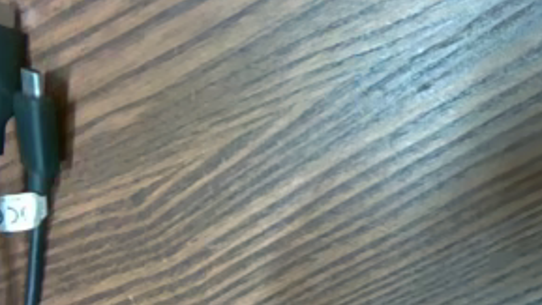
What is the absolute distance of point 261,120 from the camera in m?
0.16

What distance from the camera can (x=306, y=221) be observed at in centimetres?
15.9

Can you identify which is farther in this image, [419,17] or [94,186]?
[94,186]

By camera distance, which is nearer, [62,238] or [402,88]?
[402,88]

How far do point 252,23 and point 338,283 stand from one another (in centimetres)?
7.0

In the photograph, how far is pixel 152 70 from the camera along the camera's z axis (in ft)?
0.56

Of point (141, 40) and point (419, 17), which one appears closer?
point (419, 17)

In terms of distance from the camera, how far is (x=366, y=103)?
0.493 ft

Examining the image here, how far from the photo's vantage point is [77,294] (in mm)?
187

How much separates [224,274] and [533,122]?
91 mm

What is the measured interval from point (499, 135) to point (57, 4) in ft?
0.40

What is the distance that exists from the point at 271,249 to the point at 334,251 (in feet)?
0.06

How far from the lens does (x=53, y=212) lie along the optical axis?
7.39 inches

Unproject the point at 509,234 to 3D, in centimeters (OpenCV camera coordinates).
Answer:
(5.8, 2.0, 13.9)

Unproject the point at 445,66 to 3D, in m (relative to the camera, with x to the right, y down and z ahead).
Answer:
(0.042, -0.021, 0.142)

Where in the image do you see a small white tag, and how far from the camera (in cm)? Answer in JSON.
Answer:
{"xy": [8, 214], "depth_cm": 18.8}

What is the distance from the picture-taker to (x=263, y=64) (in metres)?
0.16

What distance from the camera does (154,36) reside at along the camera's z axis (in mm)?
170
